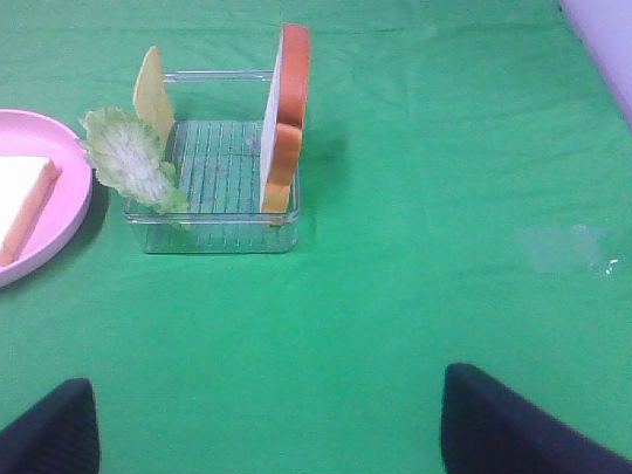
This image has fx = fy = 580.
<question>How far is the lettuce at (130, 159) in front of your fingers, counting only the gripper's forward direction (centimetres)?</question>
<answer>34.6 centimetres</answer>
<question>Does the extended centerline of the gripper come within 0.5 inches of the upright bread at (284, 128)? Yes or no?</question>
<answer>No</answer>
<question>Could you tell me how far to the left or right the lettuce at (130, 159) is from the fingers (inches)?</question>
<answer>3.7 inches to the left</answer>
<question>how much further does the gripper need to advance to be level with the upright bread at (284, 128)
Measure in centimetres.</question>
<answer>31.0 centimetres</answer>
